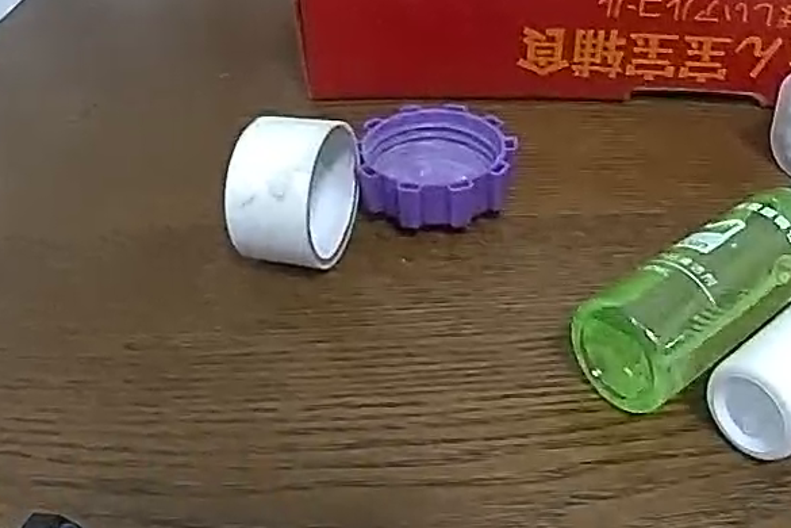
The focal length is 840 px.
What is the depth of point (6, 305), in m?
0.241
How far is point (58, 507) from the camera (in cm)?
18.4
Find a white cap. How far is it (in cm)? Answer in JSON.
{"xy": [296, 172], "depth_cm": 22.2}
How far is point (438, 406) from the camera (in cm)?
21.0
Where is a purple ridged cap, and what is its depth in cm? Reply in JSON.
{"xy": [432, 165], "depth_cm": 26.5}
